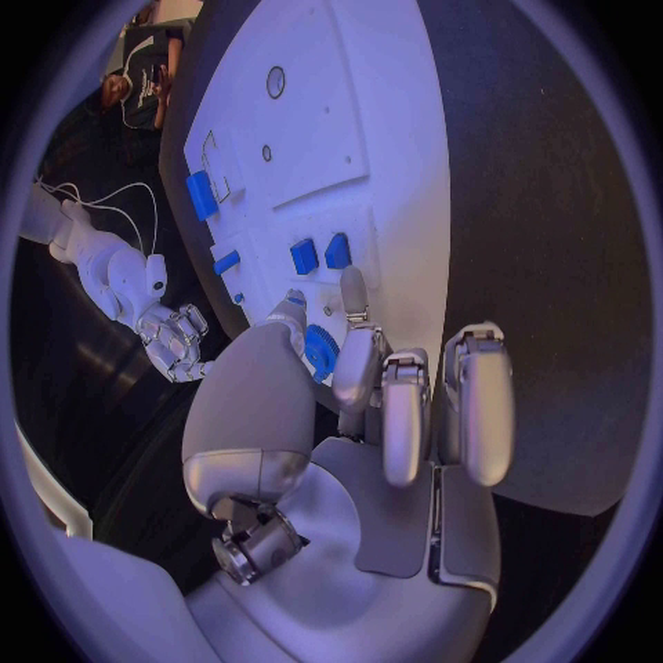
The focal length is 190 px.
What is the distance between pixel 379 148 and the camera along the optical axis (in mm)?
96

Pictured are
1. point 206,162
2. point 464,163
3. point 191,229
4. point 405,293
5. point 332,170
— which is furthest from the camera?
point 191,229

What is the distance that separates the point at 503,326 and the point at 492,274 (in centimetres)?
3.7

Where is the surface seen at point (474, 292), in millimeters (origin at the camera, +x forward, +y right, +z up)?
(111, 100, 23)

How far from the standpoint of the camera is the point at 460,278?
0.370ft

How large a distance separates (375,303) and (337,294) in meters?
0.041

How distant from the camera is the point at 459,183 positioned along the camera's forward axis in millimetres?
83

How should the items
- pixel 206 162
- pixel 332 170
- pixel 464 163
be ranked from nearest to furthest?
pixel 464 163, pixel 332 170, pixel 206 162

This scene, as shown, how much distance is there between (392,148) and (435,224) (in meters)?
0.047

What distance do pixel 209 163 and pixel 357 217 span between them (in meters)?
0.215

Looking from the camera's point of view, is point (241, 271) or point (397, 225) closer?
point (397, 225)

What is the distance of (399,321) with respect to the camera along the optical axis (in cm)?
15.9

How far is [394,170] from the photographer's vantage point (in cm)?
10.0

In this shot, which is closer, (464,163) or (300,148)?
(464,163)

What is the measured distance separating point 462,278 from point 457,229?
0.028 m

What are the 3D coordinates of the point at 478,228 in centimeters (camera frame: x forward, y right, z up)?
(8.9, 8.9, 5.1)

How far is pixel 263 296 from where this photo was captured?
0.267m

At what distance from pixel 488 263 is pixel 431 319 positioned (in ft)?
0.188

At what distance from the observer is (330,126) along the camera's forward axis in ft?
0.328

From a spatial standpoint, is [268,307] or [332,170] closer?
[332,170]

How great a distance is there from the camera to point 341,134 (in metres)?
0.100

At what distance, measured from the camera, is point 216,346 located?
1132 millimetres

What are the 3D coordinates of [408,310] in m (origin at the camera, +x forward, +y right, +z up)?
(0.149, 0.062, 0.015)
